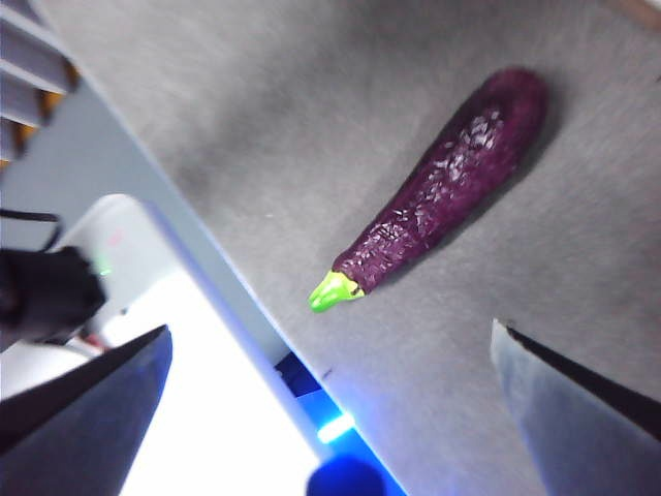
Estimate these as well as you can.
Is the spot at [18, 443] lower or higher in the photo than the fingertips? lower
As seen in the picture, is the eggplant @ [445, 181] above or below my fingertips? above
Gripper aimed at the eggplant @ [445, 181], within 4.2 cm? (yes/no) no
